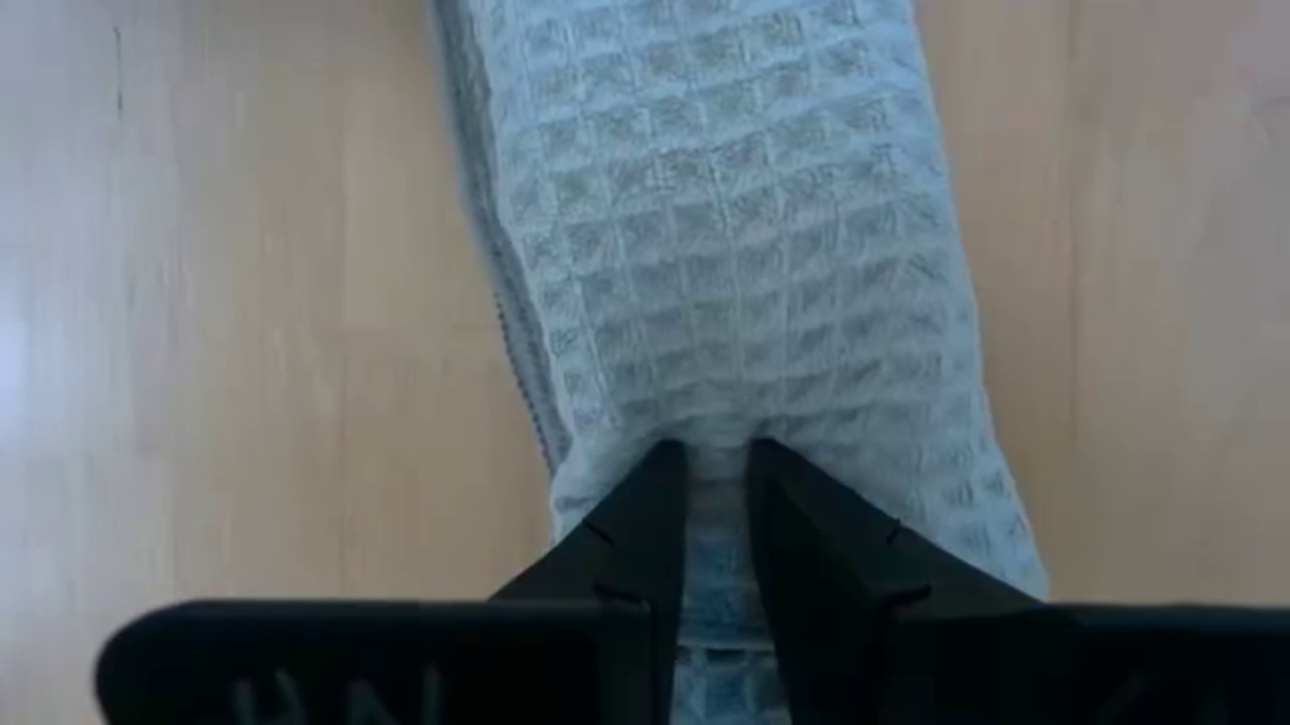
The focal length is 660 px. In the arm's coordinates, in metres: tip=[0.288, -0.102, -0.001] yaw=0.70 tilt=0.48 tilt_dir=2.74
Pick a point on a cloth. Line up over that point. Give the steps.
Cloth: at (710, 198)
Where the gripper would land: (711, 482)
Gap right in the picture ~ 0.003 m
Gap up in the picture ~ 0.042 m
Picture right, in the arm's axes = (cos(yaw), sin(yaw)) = (cos(0.70), sin(0.70)) = (0.765, 0.644)
Picture up, in the arm's axes = (-sin(yaw), cos(yaw)) = (-0.644, 0.765)
Move = gap right * picture right + gap up * picture up = 0.003 * (0.765, 0.644) + 0.042 * (-0.644, 0.765) = (-0.025, 0.034) m
New position = tip + move = (0.288, -0.102) + (-0.025, 0.034) = (0.263, -0.068) m
Length of the move = sqrt((-0.025)**2 + 0.034**2) = 0.042 m
Lined up before the move (within 0.02 m)? 0.042 >= 0.02, so no
